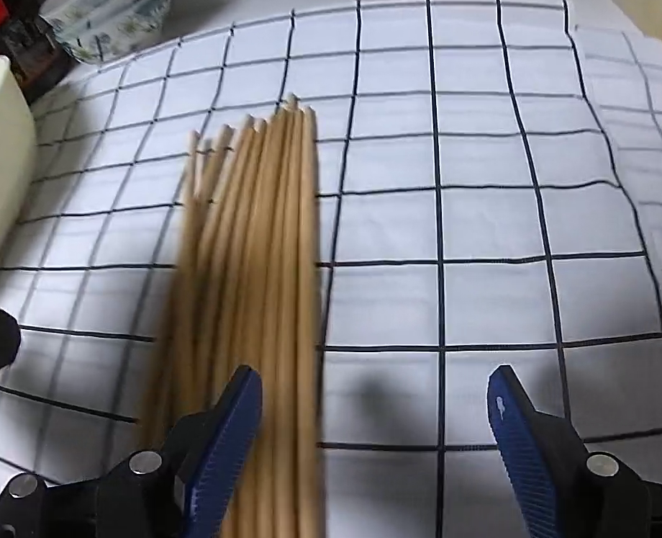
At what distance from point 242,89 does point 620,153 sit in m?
0.234

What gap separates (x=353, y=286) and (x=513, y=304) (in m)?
0.067

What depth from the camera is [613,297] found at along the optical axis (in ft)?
0.507

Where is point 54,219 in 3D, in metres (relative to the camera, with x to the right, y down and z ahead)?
(-0.187, -0.033, 0.255)

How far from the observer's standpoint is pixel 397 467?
0.145 m

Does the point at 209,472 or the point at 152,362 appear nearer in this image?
the point at 209,472

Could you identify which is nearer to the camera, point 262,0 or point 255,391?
point 255,391

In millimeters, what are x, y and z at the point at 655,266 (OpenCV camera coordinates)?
(140, -2, 154)

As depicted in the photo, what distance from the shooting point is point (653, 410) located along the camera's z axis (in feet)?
0.422

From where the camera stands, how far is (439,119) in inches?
8.95

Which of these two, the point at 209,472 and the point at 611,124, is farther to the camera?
the point at 611,124

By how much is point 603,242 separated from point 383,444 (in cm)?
12.6

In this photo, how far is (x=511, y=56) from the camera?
237 mm

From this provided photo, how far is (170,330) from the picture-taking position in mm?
192

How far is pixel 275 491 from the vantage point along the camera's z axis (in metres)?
0.146

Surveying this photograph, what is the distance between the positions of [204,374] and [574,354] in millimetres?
149

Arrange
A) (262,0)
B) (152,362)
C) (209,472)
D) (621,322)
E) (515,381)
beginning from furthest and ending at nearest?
1. (262,0)
2. (152,362)
3. (621,322)
4. (515,381)
5. (209,472)

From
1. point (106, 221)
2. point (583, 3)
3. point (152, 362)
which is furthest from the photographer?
point (583, 3)

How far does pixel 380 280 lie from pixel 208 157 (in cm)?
13.2

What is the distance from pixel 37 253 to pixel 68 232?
29 mm

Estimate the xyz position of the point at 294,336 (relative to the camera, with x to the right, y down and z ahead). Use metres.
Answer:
(-0.015, 0.027, 0.178)

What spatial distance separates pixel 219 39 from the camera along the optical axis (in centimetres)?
28.8

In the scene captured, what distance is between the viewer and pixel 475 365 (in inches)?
6.21
